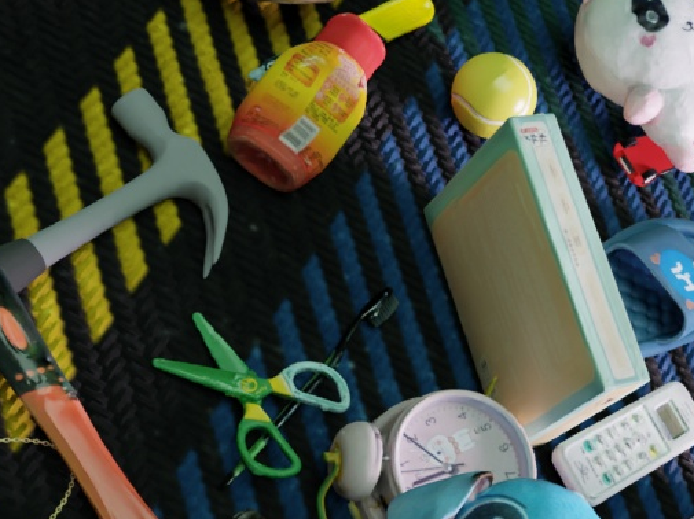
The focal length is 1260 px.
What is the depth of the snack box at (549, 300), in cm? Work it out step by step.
Endpoints: (481, 145), (580, 424)
True size ≈ 20.2 cm
Apparent size = √((580 - 481)² + (424 - 145)²) = 296 px
Distance from the camera = focal length × true size / apparent size = 1260 × 20.2 / 296 = 86.0 cm
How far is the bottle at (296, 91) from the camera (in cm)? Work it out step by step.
Endpoints: (373, 28), (249, 173)
True size ≈ 13.3 cm
Apparent size = √((373 - 249)² + (173 - 28)²) = 191 px
Distance from the camera = focal length × true size / apparent size = 1260 × 13.3 / 191 = 87.7 cm
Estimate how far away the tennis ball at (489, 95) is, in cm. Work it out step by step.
Endpoints: (453, 113), (529, 70)
True size ≈ 6.6 cm
Apparent size = √((529 - 453)² + (113 - 70)²) = 87 px
Distance from the camera = focal length × true size / apparent size = 1260 × 6.6 / 87 = 95.6 cm
